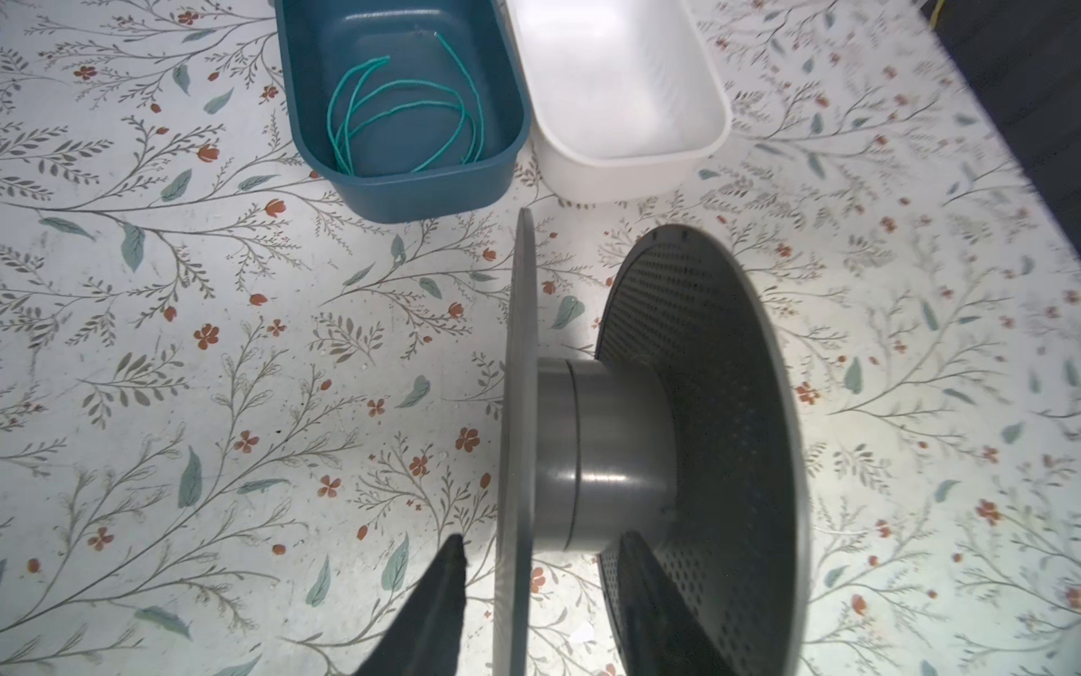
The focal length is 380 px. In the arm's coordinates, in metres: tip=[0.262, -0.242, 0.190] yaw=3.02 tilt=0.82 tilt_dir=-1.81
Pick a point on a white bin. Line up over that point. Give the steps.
White bin: at (632, 109)
Where the gripper would land: (538, 558)
Offset right in the image ≈ 0.118 m
Offset up in the image ≈ 0.347 m
Image right, in the arm's axes = (cos(yaw), sin(yaw)) = (cos(3.02), sin(3.02)) = (-0.993, 0.121)
Image up, in the arm's axes = (-sin(yaw), cos(yaw)) = (-0.121, -0.993)
Move = offset right * image right + offset up * image up = 0.118 * (-0.993, 0.121) + 0.347 * (-0.121, -0.993) = (-0.159, -0.330) m
New position = tip + move = (0.262, -0.242) + (-0.159, -0.330) = (0.103, -0.572) m
Distance to move = sqrt((-0.159)^2 + (-0.330)^2) = 0.366 m
Already lined up (within 0.02 m)? 0.366 >= 0.02, so no
